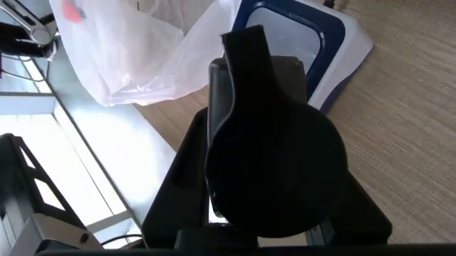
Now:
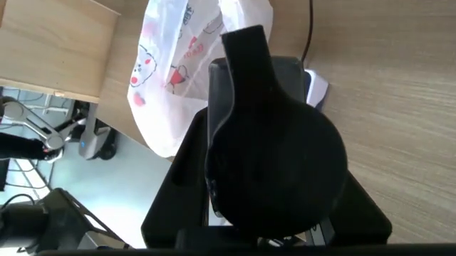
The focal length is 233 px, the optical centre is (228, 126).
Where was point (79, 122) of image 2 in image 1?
hidden
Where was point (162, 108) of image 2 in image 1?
[114, 29]
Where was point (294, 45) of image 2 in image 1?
out of view
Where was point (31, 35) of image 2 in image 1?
out of view
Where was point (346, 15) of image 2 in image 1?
out of view
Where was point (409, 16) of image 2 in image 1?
out of view
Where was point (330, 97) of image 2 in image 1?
[369, 72]
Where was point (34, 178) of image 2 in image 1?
[33, 69]
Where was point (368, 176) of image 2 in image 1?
hidden
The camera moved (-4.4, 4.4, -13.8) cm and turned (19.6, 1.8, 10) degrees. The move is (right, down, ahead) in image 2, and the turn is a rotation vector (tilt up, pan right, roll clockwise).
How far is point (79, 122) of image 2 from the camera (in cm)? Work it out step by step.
Same point in image 1: hidden, so can't triangulate
Depth by eye ~ 175.4 cm
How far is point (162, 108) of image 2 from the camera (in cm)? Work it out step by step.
Same point in image 1: (114, 29)
Lens distortion: small
With the camera's turn undone = (114, 29) rotated by (-19.6, -1.8, -10) degrees = (105, 133)
Parallax in x = 105 - 162 = -57 px
Pixels from centre = 105 - 228 = -123 px
Depth = (focal length * move right - pixels from centre * move ahead) / parallax = (233 * (-4.4) - (-123) * (-13.8)) / (-57) = (-1025.2 - 1697.4) / (-57) = -2722.6 / (-57) = 47.8 cm
